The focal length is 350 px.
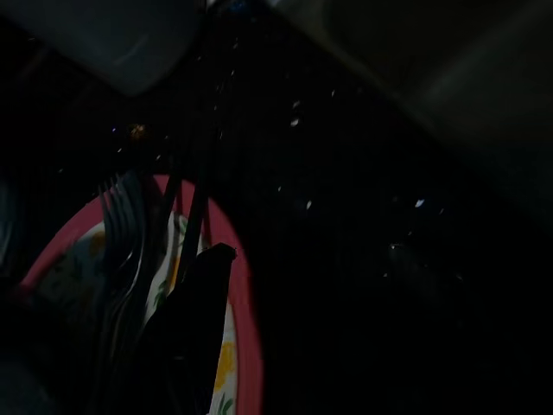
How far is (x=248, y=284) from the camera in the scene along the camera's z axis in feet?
0.473

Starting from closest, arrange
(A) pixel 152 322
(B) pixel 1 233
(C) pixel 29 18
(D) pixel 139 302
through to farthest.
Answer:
1. (A) pixel 152 322
2. (D) pixel 139 302
3. (C) pixel 29 18
4. (B) pixel 1 233

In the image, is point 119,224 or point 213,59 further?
point 213,59

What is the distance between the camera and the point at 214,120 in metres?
0.225

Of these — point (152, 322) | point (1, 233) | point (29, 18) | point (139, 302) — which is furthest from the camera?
point (1, 233)

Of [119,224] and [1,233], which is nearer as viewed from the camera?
[119,224]

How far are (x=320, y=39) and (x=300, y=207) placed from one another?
0.152m

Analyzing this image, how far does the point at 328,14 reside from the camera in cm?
26.9

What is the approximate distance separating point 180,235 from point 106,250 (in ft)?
0.167

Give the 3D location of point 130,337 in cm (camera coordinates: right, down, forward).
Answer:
(-7.0, 6.3, 16.5)

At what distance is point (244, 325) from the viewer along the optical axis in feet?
0.440

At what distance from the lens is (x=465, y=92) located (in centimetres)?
36.5

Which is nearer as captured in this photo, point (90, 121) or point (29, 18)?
point (29, 18)

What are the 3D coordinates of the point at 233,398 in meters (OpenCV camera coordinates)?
(-0.017, 0.070, 0.126)

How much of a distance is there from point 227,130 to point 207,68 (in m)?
0.069

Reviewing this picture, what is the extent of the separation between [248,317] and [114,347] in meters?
0.076

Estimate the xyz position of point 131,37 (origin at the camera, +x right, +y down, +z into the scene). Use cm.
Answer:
(-10.5, -11.8, 25.0)

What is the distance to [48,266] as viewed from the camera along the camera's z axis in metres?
0.222

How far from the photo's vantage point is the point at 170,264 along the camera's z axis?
17.5 centimetres

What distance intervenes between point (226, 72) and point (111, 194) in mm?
111

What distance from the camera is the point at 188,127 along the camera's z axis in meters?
0.237

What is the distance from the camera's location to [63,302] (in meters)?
0.200
